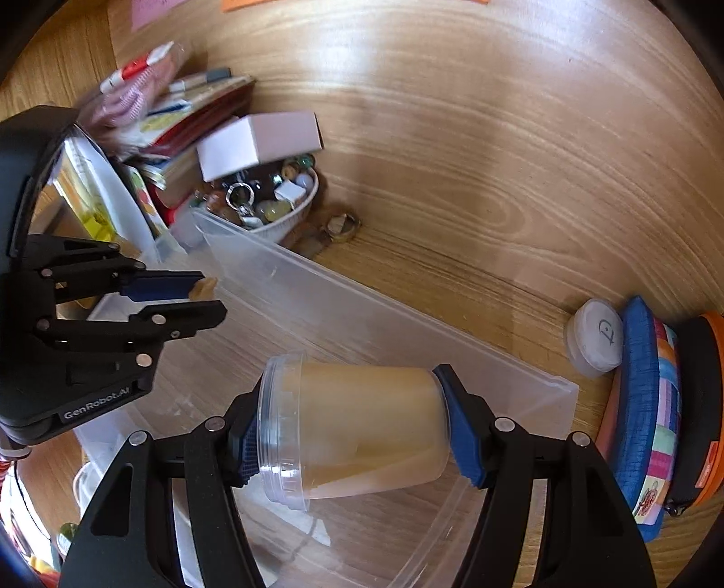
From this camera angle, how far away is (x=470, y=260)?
0.232m

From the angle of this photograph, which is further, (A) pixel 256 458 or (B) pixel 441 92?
(B) pixel 441 92

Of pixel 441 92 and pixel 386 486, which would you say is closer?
pixel 386 486

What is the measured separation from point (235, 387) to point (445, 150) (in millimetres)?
223

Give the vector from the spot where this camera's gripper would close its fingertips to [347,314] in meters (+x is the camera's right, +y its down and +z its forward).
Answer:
(-0.007, -0.029, 0.019)

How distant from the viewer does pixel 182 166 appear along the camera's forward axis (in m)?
0.172

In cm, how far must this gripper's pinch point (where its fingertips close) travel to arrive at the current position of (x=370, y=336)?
3.1

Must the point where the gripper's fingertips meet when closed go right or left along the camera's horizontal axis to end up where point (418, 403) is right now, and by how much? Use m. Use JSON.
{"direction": "right", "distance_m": 0.020}

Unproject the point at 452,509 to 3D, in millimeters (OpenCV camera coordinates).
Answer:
(59, 130, 130)

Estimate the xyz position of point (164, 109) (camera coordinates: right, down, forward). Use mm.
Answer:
(-155, -153, 141)

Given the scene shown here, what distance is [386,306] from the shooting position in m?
0.125

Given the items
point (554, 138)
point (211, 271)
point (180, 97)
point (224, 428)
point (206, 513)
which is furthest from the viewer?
point (211, 271)

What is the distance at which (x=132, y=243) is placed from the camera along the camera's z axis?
24.9cm

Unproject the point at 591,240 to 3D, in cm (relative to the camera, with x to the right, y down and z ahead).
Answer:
(18.0, -4.7, 15.5)

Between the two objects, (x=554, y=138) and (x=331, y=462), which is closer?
(x=331, y=462)

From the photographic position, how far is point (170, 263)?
0.235 meters

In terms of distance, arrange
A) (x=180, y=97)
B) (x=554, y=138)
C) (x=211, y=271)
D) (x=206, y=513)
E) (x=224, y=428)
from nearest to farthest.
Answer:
(x=206, y=513) → (x=224, y=428) → (x=554, y=138) → (x=180, y=97) → (x=211, y=271)

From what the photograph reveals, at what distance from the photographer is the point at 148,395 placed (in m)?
0.164

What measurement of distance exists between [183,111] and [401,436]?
0.236 meters

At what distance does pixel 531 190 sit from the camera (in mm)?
159

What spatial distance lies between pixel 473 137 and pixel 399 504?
0.240 metres

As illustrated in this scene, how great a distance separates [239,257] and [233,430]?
131mm

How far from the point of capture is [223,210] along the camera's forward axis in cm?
18.5

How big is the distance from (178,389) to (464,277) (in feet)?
0.821

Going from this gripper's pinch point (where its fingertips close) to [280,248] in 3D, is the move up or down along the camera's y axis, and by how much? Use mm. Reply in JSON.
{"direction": "up", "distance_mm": 64}

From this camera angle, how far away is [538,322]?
20.6 centimetres
